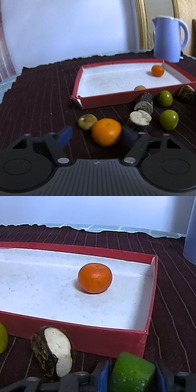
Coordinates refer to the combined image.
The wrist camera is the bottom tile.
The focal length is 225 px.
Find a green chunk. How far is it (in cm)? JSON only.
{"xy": [132, 382], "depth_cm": 12.1}
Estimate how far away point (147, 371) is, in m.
0.123
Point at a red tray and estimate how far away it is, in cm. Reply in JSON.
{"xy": [91, 333], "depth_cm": 17.2}
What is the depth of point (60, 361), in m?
0.148
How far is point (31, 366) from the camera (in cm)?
16.8
